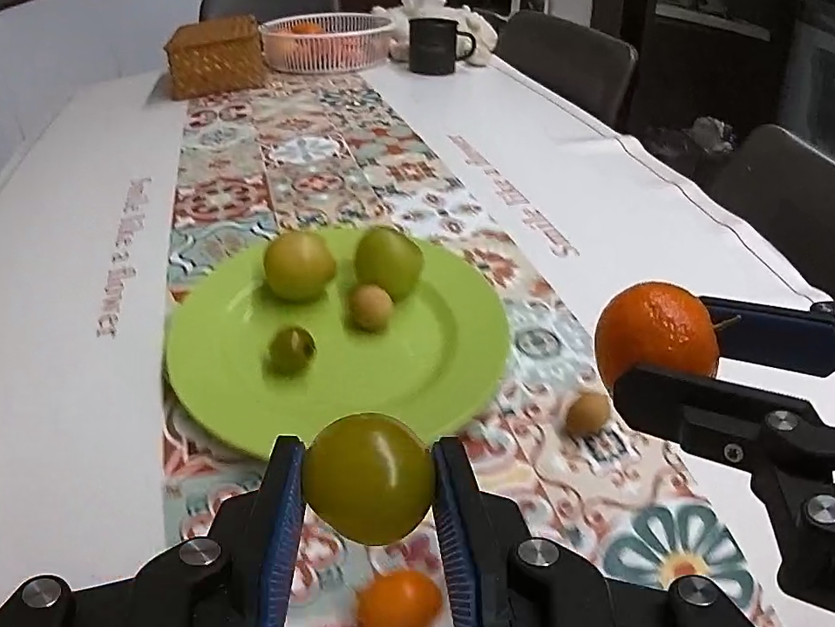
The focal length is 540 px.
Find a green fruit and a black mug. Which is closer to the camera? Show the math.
Green fruit: pixel (370, 479), depth ≈ 10.5 cm
Black mug: pixel (433, 44), depth ≈ 82.5 cm
Depths: 10.5 < 82.5
Answer: green fruit
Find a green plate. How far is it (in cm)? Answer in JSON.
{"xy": [444, 352], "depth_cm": 33.6}
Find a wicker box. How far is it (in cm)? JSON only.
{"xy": [215, 56], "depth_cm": 77.1}
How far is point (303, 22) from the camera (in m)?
0.984
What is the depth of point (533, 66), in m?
0.877
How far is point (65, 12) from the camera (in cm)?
143.6
